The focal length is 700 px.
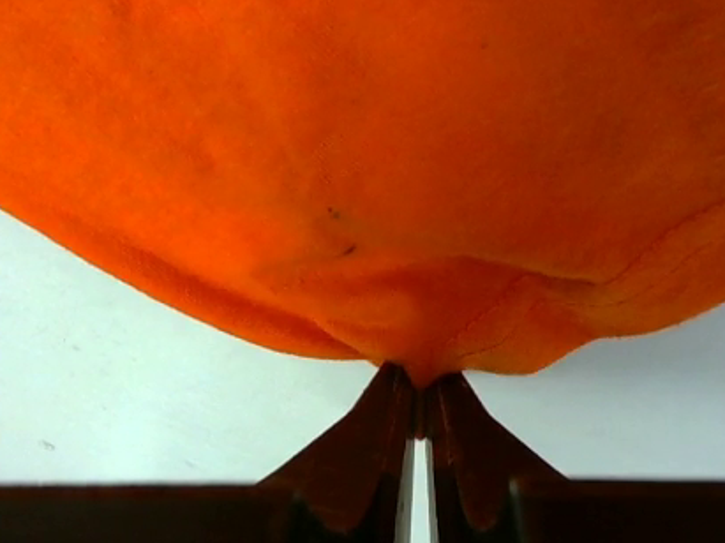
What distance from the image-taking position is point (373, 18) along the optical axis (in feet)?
0.301

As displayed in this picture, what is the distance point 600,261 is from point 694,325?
0.030 metres

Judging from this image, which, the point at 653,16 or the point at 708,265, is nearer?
the point at 653,16

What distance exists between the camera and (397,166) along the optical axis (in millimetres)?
106

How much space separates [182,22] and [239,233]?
3.7cm

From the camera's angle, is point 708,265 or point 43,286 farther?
point 43,286

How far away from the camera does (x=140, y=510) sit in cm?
3.4

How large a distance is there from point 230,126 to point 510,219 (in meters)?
0.046

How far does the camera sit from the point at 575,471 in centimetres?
17.9

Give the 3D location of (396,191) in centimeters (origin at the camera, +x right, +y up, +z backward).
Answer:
(0.5, 1.2, -10.8)

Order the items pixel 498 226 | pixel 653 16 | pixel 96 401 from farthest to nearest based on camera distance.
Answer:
pixel 96 401 > pixel 498 226 > pixel 653 16

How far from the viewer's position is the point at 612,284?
11.8cm

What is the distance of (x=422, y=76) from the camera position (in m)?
0.096

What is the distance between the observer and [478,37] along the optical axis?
0.092 m

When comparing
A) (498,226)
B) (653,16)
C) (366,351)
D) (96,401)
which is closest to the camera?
(653,16)

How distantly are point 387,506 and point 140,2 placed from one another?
73 mm

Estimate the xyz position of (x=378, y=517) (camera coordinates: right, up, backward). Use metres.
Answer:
(0.002, -0.023, -0.064)

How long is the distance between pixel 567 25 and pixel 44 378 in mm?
150

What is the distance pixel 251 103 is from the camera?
0.104m

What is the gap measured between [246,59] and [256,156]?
0.052 ft

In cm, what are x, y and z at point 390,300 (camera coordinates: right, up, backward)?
(0.5, -0.5, -12.6)

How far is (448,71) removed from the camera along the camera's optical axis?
0.313 ft

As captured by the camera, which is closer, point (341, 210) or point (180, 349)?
point (341, 210)
